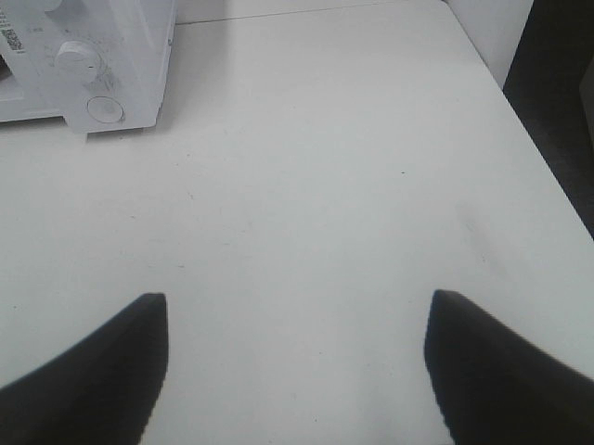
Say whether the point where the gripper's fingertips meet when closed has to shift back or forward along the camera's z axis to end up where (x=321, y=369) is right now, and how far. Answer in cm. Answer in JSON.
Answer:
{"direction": "forward", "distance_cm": 23.7}

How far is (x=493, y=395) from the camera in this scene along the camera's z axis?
0.287 ft

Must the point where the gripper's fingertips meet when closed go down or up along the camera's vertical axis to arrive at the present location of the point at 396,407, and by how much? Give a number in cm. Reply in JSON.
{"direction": "down", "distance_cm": 11.6}

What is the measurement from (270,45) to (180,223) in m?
0.314

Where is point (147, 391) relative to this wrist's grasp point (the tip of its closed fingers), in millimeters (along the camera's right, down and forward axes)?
(-34, 10, -16)

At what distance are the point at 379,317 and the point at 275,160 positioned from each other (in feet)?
0.676

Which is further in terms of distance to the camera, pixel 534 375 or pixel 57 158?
pixel 57 158

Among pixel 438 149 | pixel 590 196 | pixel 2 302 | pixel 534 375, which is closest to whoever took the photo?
pixel 534 375

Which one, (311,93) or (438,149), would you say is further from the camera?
(311,93)

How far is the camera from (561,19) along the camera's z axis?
2.114m

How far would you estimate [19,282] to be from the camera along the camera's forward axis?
16.63 inches

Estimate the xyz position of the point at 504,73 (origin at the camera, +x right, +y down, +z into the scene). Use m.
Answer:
(0.266, -0.168, 0.601)

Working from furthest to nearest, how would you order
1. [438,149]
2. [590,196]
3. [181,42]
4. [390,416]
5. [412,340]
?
[590,196], [181,42], [438,149], [412,340], [390,416]

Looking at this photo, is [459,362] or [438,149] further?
[438,149]

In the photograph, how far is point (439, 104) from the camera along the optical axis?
21.70 inches

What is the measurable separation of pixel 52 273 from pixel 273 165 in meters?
0.235

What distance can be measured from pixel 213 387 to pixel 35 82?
13.46 inches

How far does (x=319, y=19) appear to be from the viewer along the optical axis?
2.236 ft

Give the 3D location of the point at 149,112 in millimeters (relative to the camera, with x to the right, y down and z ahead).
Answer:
(-159, -99, 502)

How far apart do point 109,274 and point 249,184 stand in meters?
0.158

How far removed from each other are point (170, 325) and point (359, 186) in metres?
0.225

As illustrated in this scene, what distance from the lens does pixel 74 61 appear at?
42.9cm

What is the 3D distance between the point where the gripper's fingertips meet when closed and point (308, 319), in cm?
27.2

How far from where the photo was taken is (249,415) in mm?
339

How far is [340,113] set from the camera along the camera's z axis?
1.797ft

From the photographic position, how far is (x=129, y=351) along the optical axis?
0.309 feet

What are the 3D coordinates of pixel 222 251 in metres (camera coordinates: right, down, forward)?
(-0.070, 0.044, 0.431)
